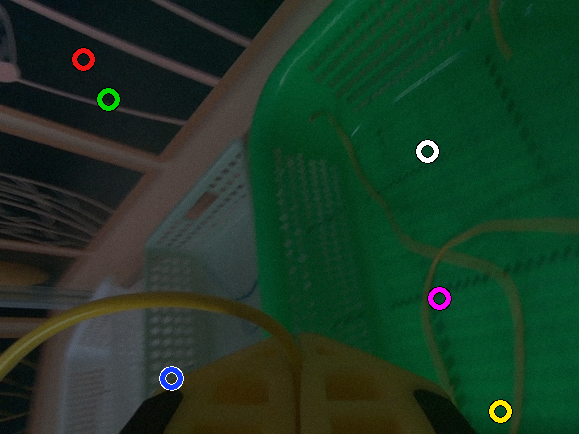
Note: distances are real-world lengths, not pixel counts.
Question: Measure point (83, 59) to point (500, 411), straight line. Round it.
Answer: 42 centimetres.

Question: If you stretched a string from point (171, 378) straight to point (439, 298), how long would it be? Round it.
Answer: 35 centimetres.

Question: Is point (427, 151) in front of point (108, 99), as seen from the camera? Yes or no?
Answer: Yes.

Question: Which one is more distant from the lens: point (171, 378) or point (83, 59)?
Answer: Point (171, 378).

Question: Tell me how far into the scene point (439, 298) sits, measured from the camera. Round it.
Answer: 26 centimetres.

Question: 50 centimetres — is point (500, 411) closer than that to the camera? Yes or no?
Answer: Yes.

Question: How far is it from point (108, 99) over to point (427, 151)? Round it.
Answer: 31 centimetres.

